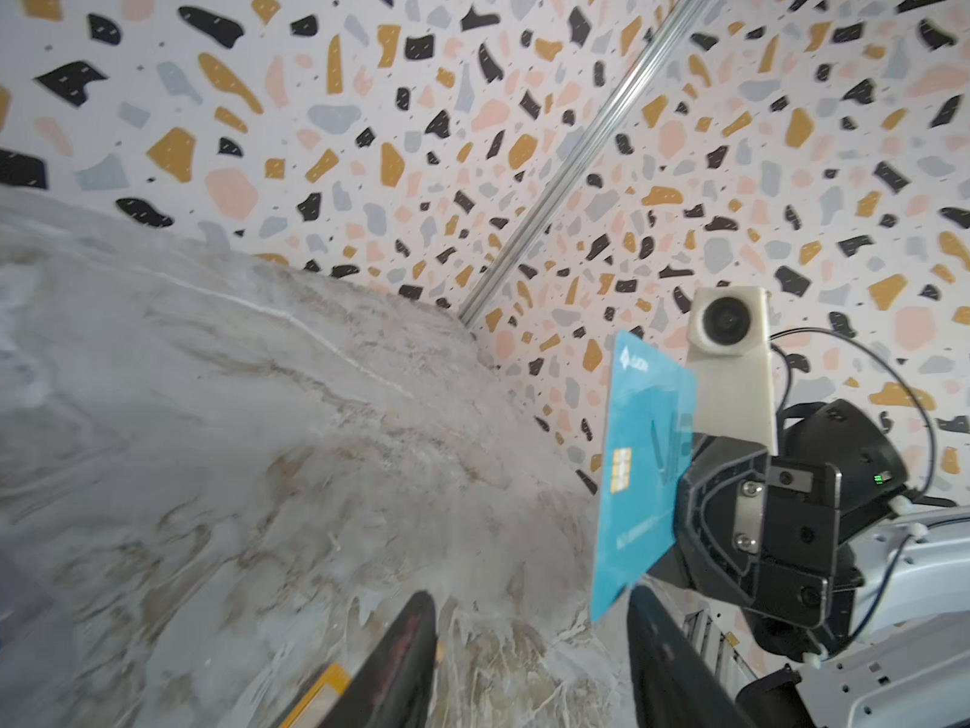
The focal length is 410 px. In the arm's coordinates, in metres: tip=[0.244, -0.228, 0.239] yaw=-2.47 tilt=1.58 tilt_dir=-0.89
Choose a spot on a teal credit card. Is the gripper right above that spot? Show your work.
Teal credit card: pixel (629, 453)
Where the gripper would land: (527, 620)
Gap right in the image ≈ -0.001 m
Gap up in the image ≈ 0.017 m
Image right, in the arm's axes = (cos(yaw), sin(yaw)) = (cos(-2.47), sin(-2.47)) = (-0.783, -0.622)
Image up, in the arm's axes = (-sin(yaw), cos(yaw)) = (0.622, -0.783)
Move = gap right · image right + gap up · image up = -0.001 · (-0.783, -0.622) + 0.017 · (0.622, -0.783) = (0.011, -0.013) m
New position = tip + move = (0.244, -0.228) + (0.011, -0.013) = (0.255, -0.241) m
Length of the move = √(0.011² + (-0.013)²) = 0.017 m
Lined up (within 0.02 m)? 0.017 < 0.02, so yes
